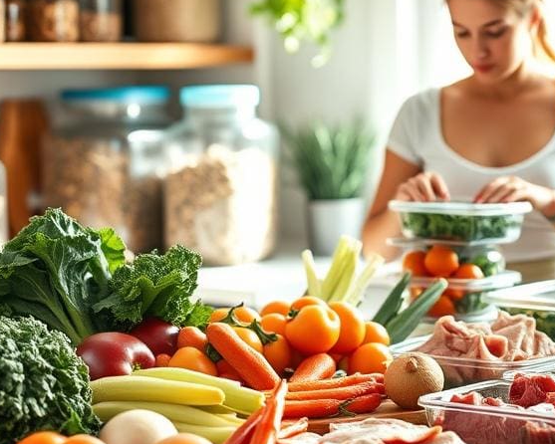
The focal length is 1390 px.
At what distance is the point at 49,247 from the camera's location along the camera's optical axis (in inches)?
71.7

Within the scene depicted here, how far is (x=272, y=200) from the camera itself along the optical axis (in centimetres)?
391

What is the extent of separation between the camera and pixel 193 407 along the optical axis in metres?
1.62

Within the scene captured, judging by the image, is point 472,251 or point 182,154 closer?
point 472,251

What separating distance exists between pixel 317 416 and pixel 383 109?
2470mm

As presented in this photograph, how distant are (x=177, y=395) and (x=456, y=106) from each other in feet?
5.22

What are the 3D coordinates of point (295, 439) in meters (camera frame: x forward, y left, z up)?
(1.54, -0.02, -0.24)

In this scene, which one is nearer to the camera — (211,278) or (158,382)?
(158,382)

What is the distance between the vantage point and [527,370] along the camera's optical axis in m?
1.79

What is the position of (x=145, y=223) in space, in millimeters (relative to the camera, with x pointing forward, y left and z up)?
(3831, 358, -4)

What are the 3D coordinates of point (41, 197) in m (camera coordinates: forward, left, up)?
(3.91, 0.65, 0.07)

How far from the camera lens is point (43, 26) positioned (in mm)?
3706

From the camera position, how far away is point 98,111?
389cm

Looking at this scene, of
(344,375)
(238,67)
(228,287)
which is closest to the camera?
(344,375)

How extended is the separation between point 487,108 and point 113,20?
1.33m

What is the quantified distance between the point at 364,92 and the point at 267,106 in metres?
0.32

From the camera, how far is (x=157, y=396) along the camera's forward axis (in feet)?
5.28

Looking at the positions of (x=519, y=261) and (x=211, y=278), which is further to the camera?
(x=211, y=278)

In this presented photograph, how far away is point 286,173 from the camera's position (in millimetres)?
4425

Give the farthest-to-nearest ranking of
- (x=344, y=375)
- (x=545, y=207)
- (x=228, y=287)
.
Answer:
(x=228, y=287) > (x=545, y=207) > (x=344, y=375)

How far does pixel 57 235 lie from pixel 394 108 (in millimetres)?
2419

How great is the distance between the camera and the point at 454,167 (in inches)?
116

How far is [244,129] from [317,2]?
49cm
